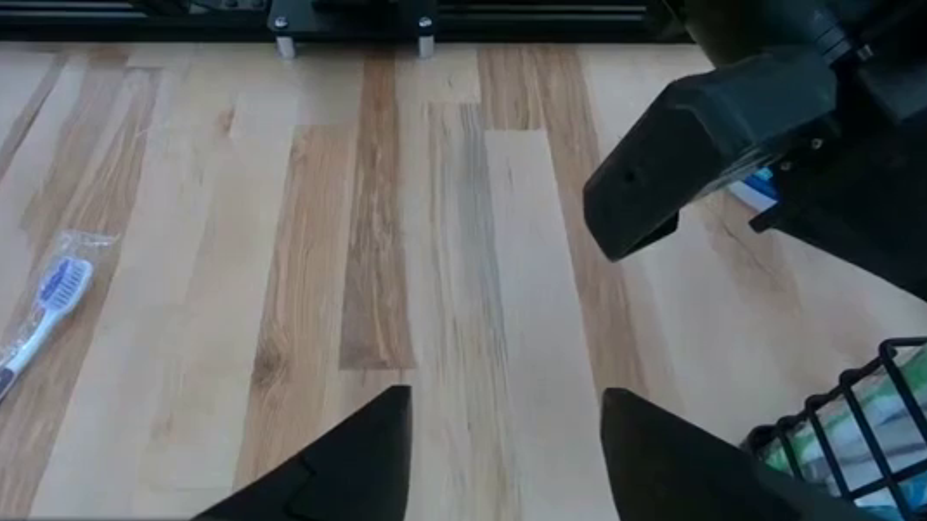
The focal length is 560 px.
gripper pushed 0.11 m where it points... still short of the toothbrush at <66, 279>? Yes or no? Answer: yes
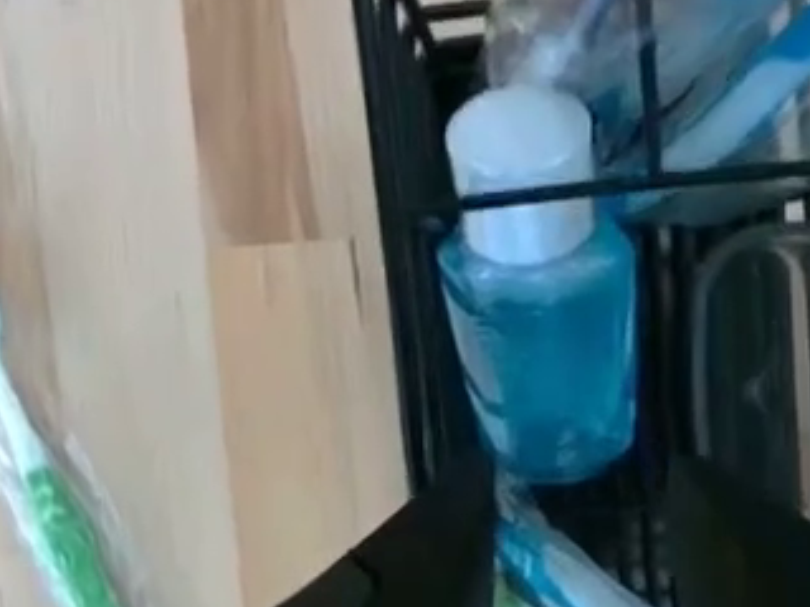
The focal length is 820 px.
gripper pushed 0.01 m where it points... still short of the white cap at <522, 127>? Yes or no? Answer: yes
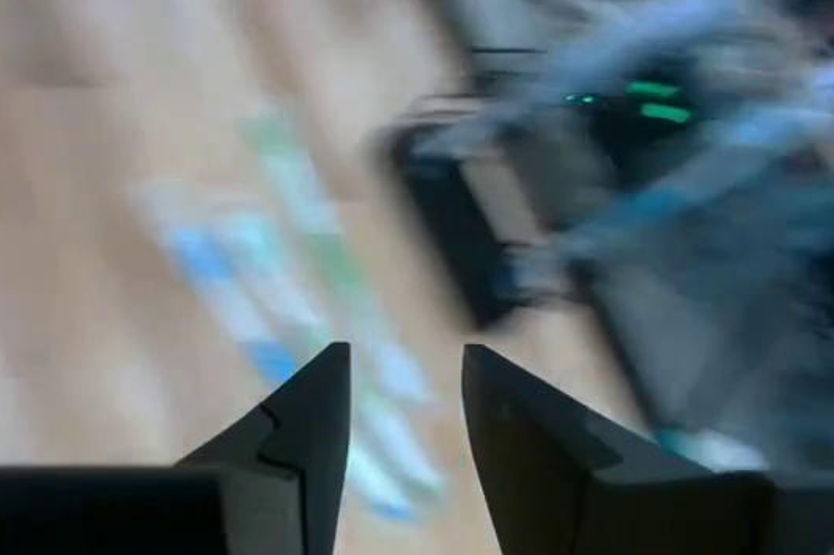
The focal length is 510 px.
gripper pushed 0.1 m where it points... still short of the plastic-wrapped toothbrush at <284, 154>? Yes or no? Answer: yes
